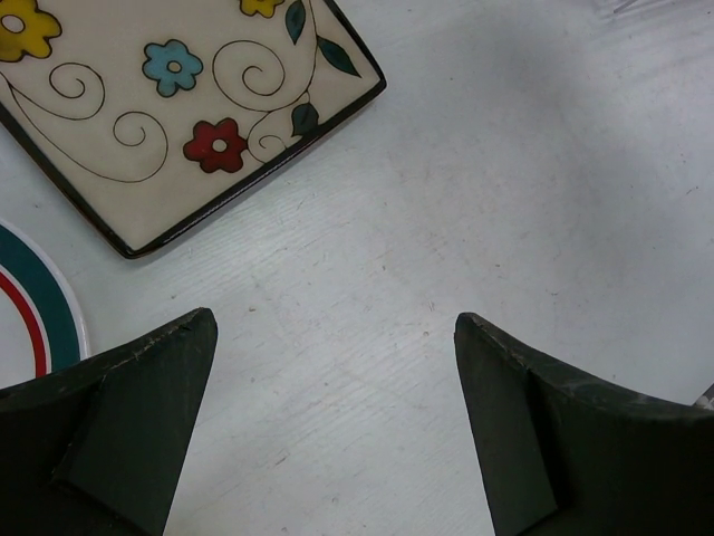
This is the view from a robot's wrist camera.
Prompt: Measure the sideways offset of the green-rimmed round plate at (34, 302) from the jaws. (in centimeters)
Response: 16.1 centimetres to the left

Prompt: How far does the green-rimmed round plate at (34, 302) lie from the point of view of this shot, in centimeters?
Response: 22.8 centimetres

